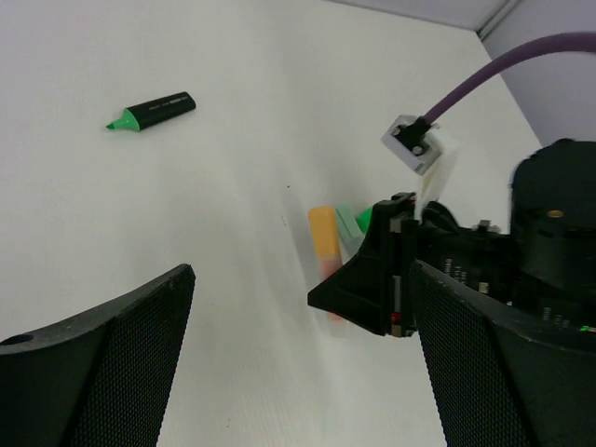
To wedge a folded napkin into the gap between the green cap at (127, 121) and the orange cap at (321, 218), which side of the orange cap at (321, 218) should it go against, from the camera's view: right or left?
Left.

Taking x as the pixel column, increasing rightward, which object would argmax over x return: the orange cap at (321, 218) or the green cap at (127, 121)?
The orange cap.

